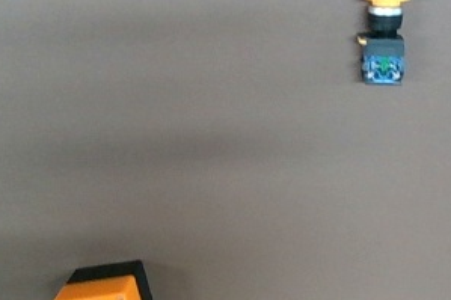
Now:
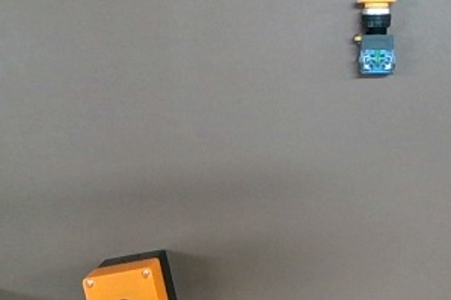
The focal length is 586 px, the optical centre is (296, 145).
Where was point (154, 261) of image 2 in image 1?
[129, 280]
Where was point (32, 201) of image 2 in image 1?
out of view
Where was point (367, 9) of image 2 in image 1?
[374, 8]
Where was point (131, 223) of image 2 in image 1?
[103, 233]
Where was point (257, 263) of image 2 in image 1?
[241, 274]
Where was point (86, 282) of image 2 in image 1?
out of view
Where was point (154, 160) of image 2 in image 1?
[126, 167]
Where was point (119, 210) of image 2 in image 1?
[89, 218]
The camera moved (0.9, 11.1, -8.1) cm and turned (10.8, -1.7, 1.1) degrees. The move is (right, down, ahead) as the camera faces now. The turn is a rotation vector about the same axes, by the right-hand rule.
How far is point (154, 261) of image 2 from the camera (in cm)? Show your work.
In image 1: (129, 280)
Lens distortion: small
Corrected for the turn = (129, 280) rotated by (-10.8, 1.7, -1.1) degrees = (141, 405)
Parallax in y = 405 - 261 = 144 px
Pixels from centre = 405 - 145 = 260 px
Depth = (focal length * move down - pixels from centre * move ahead) / parallax = (586 * 11.1 - 260 * (-8.1)) / 144 = (6504.6 - (-2106)) / 144 = 8610.6 / 144 = 59.8 cm
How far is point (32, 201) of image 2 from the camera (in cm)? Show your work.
In image 1: out of view, so can't triangulate
Depth by eye ~ 63.2 cm
